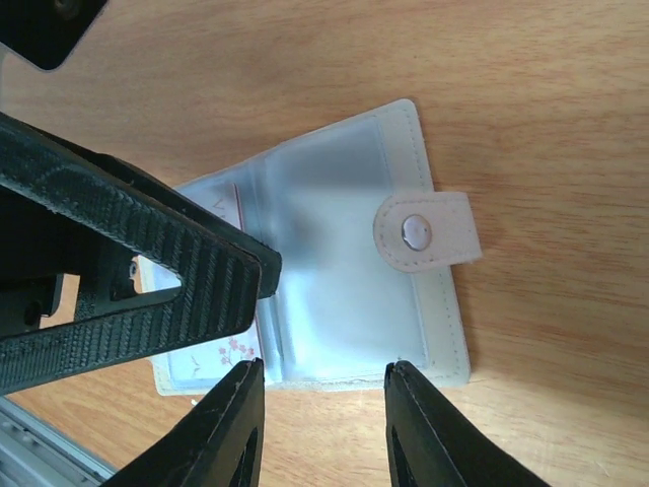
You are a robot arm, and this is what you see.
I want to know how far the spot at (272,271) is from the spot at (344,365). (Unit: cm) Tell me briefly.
4.8 cm or so.
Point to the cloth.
I'd need a view that shows the cloth, and this one doesn't.
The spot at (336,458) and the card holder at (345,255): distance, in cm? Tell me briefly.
8.4 cm
